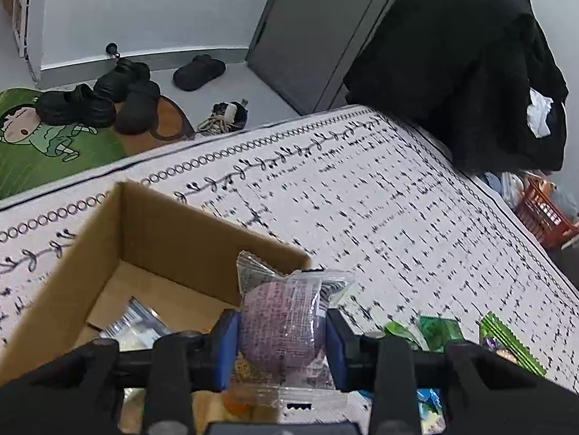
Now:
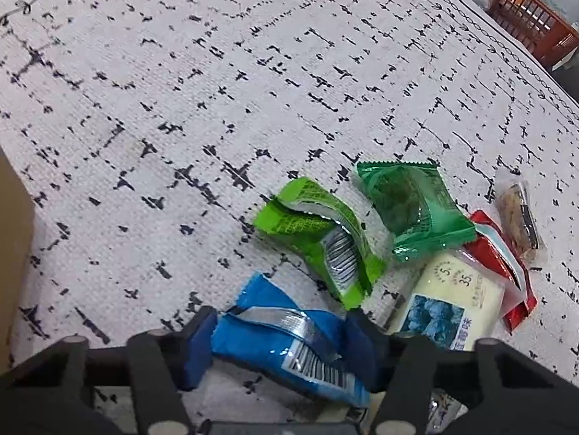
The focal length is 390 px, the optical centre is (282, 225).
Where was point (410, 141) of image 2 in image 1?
[447, 307]
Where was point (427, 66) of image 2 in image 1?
[464, 259]
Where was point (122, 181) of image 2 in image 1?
hidden
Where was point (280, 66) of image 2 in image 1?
[386, 254]
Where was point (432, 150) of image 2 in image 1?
[457, 312]
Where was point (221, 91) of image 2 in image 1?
[358, 266]
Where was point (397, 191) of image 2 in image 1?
[437, 330]
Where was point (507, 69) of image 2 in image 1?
[517, 258]
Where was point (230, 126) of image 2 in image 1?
[362, 287]
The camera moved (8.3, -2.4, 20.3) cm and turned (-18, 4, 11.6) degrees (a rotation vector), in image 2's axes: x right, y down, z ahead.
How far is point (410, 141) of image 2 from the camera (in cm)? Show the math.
Match in image 1: (447, 307)
Lens distortion: too large to triangulate
Estimated depth ≈ 23.7 cm
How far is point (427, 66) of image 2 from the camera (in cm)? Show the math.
Match in image 1: (464, 259)
Lens distortion: too large to triangulate
Estimated depth ≈ 28.7 cm
